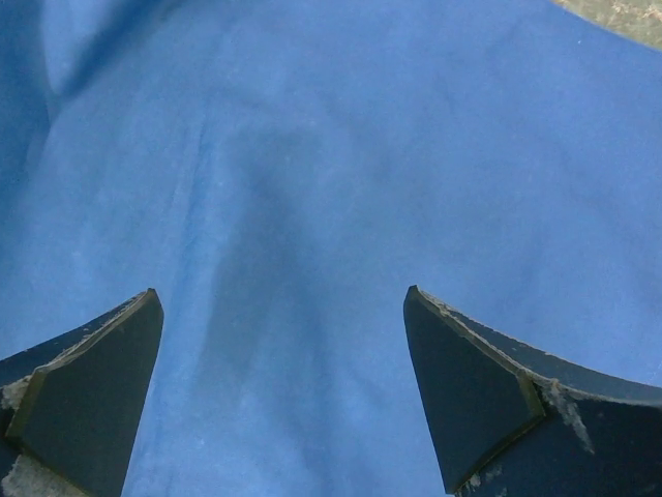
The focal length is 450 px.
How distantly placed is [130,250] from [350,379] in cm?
13.3

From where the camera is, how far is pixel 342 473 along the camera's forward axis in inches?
9.53

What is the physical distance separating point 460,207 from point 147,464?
0.216 m

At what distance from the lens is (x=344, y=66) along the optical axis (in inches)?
9.60

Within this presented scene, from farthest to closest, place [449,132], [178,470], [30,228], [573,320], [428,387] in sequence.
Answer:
[573,320], [449,132], [178,470], [30,228], [428,387]

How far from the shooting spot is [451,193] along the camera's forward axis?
263 millimetres

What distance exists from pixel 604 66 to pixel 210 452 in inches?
12.81

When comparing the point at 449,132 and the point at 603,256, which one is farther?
the point at 603,256

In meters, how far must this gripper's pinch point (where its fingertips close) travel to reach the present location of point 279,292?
0.084

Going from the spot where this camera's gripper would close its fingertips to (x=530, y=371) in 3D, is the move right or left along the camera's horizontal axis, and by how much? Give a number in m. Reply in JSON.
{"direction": "right", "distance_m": 0.052}

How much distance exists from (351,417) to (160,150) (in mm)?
172

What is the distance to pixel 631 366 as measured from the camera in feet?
0.986

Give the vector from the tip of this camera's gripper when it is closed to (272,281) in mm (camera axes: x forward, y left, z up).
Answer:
(83, 14, 0)

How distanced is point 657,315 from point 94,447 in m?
0.336

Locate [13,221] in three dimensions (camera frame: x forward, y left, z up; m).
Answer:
(0.187, 0.143, 0.012)

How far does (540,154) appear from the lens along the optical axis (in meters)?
0.281

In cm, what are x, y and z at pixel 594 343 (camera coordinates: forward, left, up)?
(29.2, -16.2, -5.9)

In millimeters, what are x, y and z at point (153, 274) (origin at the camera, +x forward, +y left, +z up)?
(213, 88, -13)

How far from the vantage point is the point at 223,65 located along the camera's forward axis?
22.4 centimetres

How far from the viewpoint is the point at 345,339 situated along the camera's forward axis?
243mm

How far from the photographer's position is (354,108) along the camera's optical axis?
245 mm

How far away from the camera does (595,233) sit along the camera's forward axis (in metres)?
0.293

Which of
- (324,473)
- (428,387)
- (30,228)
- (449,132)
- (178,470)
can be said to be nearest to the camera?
(428,387)

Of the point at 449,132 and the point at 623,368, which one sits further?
the point at 623,368

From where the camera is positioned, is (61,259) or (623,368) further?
(623,368)

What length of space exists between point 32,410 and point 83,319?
151mm

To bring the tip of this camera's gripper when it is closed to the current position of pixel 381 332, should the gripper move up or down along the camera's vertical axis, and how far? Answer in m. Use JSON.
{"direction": "down", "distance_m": 0.029}
